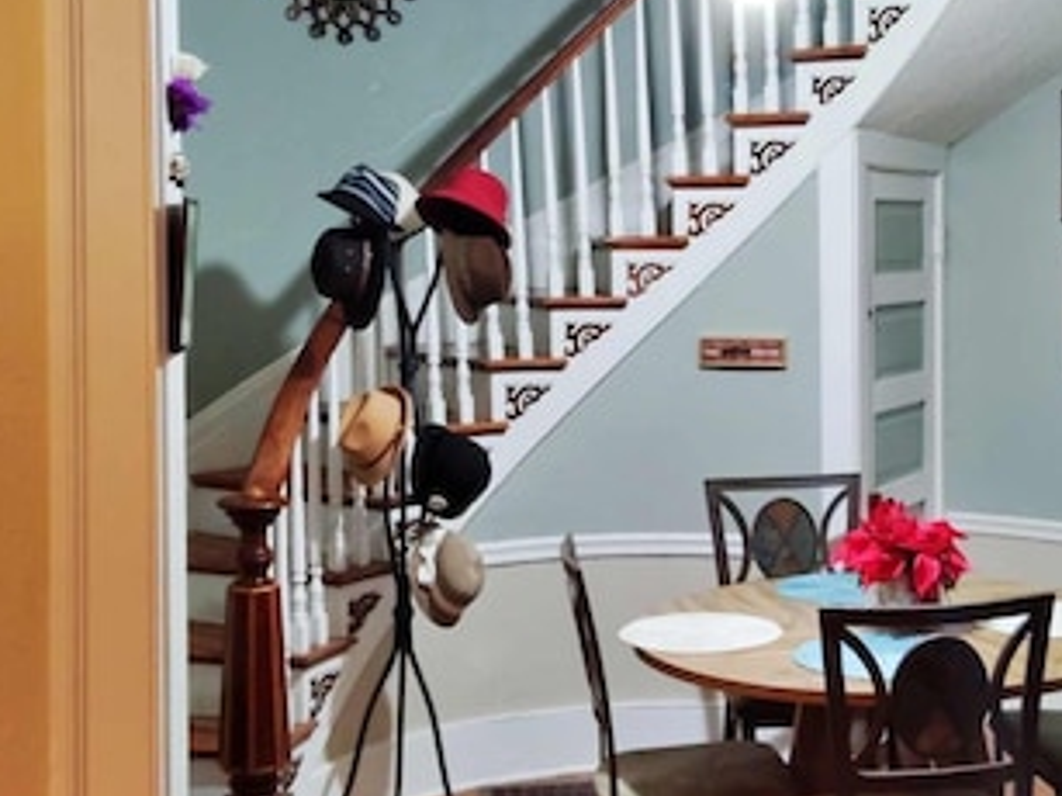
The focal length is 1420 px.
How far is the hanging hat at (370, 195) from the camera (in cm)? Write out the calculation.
Edge pixels: (318, 193), (423, 226)
Real size ≈ 26.8 cm
Size in the image = √((423 − 318)² + (226 − 193)²) = 110 px
Depth = focal length × real size ÷ size in the image = 1420 × 26.8 ÷ 110 = 346.0 cm
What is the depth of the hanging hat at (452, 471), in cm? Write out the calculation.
Edge pixels: (446, 425), (446, 519)
Real size ≈ 23.5 cm
Size in the image = 519 − 425 = 94 px
Depth = focal length × real size ÷ size in the image = 1420 × 23.5 ÷ 94 = 355.0 cm
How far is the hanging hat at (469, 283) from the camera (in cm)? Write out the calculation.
Edge pixels: (471, 235), (471, 323)
Real size ≈ 21.3 cm
Size in the image = 323 − 235 = 88 px
Depth = focal length × real size ÷ size in the image = 1420 × 21.3 ÷ 88 = 343.7 cm
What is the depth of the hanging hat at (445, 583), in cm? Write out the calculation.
Edge pixels: (448, 527), (448, 628)
Real size ≈ 24.9 cm
Size in the image = 628 − 527 = 101 px
Depth = focal length × real size ÷ size in the image = 1420 × 24.9 ÷ 101 = 350.1 cm
